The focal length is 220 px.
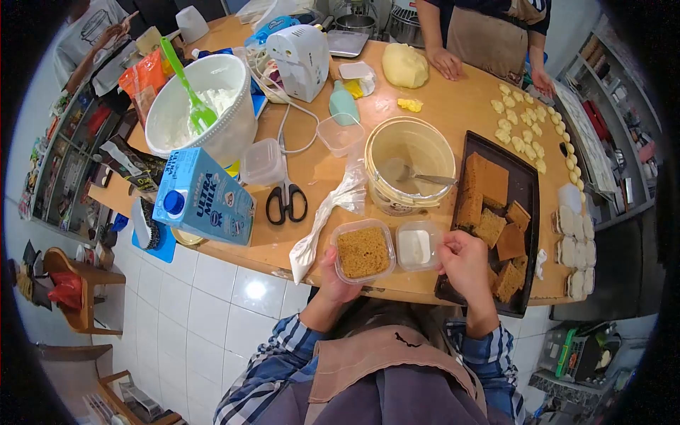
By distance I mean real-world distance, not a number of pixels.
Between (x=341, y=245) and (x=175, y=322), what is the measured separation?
1.394 m

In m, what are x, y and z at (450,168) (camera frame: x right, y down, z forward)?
(0.165, -0.069, 0.292)

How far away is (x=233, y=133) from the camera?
0.306 meters

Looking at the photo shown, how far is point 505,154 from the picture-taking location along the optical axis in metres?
0.386

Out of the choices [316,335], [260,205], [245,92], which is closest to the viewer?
[245,92]

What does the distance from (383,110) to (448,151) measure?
225 mm

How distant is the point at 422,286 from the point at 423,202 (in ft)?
0.520

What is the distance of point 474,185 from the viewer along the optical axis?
1.127 ft

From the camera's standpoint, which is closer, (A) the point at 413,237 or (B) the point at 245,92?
(B) the point at 245,92

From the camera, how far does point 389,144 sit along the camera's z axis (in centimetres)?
35.1

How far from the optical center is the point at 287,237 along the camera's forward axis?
1.228 ft

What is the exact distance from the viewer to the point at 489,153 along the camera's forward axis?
15.44 inches

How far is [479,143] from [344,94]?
33.1 centimetres

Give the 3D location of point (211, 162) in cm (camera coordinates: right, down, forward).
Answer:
(-16.4, -6.5, 23.7)

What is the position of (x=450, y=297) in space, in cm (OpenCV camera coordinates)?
(19.9, 14.9, 33.5)

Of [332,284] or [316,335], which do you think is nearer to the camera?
[332,284]

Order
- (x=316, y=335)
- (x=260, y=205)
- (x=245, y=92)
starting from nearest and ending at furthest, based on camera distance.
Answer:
1. (x=245, y=92)
2. (x=316, y=335)
3. (x=260, y=205)

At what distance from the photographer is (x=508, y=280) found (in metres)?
0.307

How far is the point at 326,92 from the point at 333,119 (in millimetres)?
93

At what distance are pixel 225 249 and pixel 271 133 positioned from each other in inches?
10.25

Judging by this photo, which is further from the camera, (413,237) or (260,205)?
(260,205)

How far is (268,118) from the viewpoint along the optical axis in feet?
1.464

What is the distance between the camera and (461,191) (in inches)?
14.56
